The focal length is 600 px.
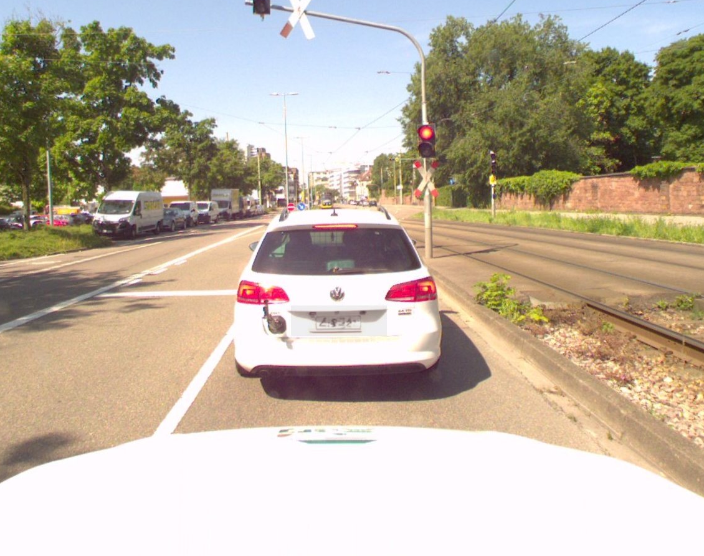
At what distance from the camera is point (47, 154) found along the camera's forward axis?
94.6ft

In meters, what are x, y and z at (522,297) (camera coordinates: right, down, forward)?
(2.27, 0.21, 8.43)

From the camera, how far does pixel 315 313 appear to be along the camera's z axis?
468 cm

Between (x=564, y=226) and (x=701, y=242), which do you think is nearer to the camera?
(x=701, y=242)

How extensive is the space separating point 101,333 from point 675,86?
87799 millimetres

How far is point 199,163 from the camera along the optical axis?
5332 cm

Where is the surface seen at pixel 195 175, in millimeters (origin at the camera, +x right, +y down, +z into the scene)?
(-14410, -9258, 53506)

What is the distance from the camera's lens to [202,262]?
15761 millimetres

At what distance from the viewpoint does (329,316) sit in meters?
4.73

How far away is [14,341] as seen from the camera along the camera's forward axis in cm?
678

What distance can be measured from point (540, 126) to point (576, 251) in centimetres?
3838

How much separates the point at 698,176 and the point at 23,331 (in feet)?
81.3

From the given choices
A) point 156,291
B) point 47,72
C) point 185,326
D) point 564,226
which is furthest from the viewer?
point 47,72

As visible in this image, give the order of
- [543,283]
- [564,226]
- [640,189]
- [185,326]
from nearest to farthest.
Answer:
[185,326]
[543,283]
[564,226]
[640,189]

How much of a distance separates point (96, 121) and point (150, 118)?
8.95 ft

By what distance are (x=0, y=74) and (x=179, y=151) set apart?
23.5m

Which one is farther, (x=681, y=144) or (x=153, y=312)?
(x=681, y=144)

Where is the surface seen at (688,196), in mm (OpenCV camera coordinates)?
(13491, -3351, 25040)

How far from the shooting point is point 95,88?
1217 inches

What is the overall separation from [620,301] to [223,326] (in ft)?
16.8

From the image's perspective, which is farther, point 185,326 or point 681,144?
point 681,144

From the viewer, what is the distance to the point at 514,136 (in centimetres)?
4967

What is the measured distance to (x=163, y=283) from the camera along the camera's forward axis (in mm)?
11554
